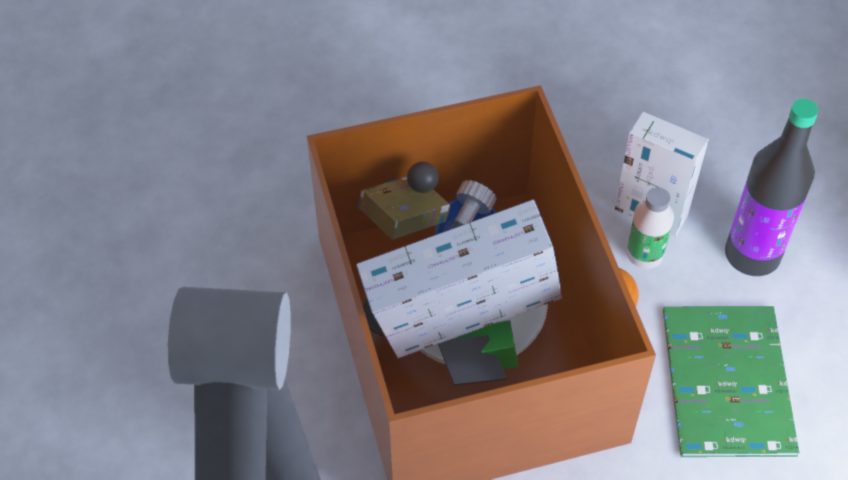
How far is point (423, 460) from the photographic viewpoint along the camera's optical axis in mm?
1519

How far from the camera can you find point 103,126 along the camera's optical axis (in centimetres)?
192.5

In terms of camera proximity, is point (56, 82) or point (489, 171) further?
point (56, 82)

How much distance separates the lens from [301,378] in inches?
66.72

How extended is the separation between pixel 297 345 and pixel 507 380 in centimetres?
27.2

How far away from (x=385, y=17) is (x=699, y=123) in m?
0.50

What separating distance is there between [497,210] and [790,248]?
0.40 meters

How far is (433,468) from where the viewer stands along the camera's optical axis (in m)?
1.54

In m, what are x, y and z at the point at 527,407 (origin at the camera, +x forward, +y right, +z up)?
(1.480, 0.114, -0.185)

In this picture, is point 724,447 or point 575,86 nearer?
point 724,447

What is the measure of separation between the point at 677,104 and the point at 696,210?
0.618 ft

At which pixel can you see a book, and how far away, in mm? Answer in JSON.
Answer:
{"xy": [729, 382], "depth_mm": 1678}

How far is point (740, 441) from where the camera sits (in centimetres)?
163.2

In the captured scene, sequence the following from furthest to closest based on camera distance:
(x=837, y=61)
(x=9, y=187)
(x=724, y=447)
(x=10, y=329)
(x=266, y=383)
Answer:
(x=837, y=61)
(x=9, y=187)
(x=10, y=329)
(x=724, y=447)
(x=266, y=383)

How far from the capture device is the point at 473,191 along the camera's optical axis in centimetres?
167.5

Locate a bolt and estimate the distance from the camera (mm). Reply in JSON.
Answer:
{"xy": [473, 202], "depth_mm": 1683}

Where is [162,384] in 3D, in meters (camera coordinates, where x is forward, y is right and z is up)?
(1.691, -0.329, -0.182)

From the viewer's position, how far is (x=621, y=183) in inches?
70.36

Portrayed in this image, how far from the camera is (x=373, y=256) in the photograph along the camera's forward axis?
1.79 meters
